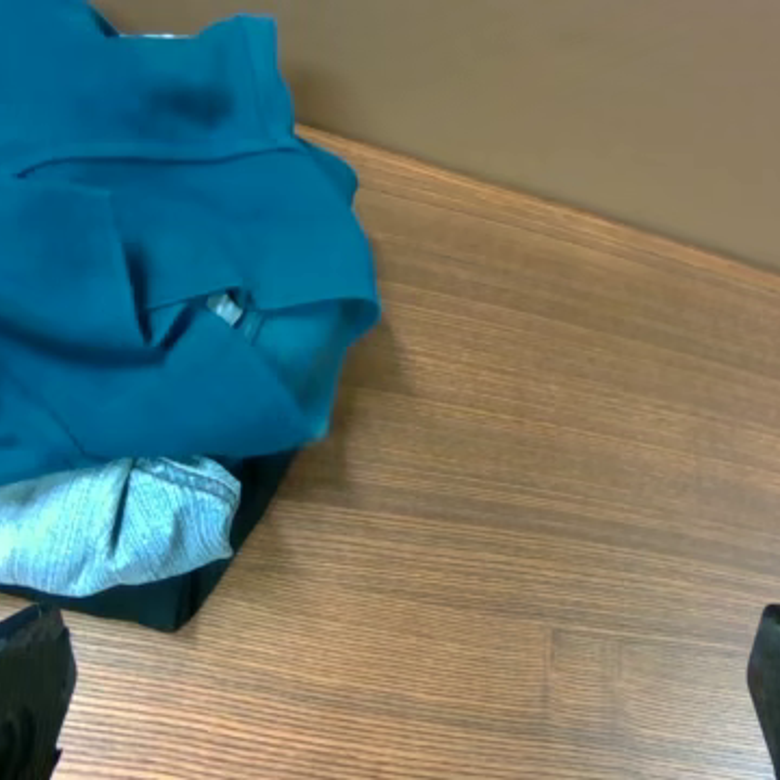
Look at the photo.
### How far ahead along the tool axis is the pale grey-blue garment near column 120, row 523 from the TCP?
Close to 130 mm.

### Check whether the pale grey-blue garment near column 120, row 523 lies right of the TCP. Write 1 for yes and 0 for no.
0

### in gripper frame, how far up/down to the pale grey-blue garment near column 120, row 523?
Go 78 mm down.

